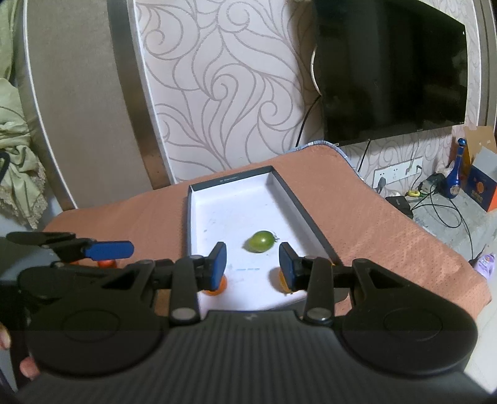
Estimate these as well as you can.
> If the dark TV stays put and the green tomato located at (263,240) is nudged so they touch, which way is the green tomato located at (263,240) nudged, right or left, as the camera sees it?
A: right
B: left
A
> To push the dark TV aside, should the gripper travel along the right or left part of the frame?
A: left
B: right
B
